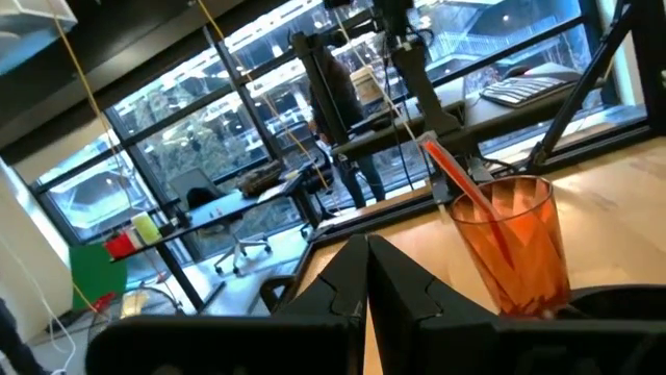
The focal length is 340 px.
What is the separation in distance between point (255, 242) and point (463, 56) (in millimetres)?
2833

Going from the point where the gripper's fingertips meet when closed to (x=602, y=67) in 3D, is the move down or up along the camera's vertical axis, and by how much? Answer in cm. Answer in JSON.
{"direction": "up", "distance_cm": 23.5}

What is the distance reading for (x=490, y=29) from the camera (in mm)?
3133

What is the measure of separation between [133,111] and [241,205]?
2.288 meters

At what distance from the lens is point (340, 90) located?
4.078 ft

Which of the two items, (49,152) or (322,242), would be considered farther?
(49,152)

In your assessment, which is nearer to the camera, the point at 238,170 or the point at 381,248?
the point at 381,248

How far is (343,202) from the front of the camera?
3.030 meters

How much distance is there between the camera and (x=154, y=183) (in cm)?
379.0

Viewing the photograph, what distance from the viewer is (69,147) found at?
3586 mm

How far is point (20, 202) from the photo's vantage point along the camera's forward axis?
358.7 cm

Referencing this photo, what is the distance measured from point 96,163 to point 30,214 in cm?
87.4

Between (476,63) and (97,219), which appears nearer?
(476,63)

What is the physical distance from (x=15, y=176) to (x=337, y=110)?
427.3 cm

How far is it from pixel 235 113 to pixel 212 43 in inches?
27.43

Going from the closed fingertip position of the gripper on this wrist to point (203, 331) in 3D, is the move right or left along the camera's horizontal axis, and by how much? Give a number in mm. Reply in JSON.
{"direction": "left", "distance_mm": 24}

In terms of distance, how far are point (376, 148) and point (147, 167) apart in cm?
345.4

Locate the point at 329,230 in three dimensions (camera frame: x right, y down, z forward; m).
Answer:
(-0.018, 0.102, 0.865)

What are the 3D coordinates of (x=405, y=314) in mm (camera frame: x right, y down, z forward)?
(13, 24, 65)

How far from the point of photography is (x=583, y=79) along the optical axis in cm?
60.0

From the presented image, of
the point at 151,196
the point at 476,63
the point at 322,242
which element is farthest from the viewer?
the point at 151,196

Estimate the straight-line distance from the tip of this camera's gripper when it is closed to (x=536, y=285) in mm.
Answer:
271

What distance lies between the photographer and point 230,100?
11.476 ft

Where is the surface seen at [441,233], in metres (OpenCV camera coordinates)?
(0.201, 0.082, 0.641)

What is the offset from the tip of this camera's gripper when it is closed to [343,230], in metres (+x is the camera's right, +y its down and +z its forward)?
(0.009, 0.078, 0.716)

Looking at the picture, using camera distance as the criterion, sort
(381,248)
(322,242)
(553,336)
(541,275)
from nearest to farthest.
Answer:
(553,336)
(381,248)
(541,275)
(322,242)

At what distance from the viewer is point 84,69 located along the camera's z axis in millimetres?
3272
